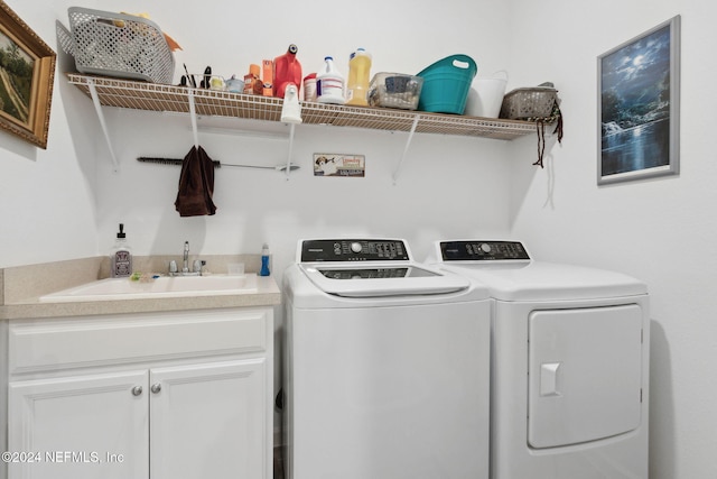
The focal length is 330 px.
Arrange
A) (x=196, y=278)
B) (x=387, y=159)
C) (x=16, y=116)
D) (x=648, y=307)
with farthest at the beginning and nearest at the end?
(x=387, y=159) → (x=196, y=278) → (x=648, y=307) → (x=16, y=116)

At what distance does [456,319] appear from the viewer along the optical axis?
120 cm

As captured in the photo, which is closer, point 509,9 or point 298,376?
point 298,376

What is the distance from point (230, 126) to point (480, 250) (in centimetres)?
157

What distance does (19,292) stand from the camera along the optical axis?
42.9 inches

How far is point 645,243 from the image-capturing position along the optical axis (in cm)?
144

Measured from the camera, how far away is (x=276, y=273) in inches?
75.1

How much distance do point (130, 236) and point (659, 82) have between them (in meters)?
2.54

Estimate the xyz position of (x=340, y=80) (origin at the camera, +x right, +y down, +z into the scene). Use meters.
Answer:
(-0.09, -0.77, 1.59)

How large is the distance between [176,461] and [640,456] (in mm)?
1798

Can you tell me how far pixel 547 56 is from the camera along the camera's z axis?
1967 millimetres

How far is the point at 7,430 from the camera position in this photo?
1.03 m

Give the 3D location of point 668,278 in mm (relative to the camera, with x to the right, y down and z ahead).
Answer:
(1283, 162, 1358)

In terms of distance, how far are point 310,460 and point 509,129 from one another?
1.93 metres

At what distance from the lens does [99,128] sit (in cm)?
167

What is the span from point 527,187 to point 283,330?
5.70ft

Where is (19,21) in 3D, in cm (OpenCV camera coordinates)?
(-107, -69, 104)

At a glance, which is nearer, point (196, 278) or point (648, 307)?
point (648, 307)

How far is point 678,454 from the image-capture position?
1336mm

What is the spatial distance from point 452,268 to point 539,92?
111cm

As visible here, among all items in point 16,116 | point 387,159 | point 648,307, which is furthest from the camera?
point 387,159

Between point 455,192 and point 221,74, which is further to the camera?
point 455,192

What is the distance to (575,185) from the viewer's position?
5.82 ft
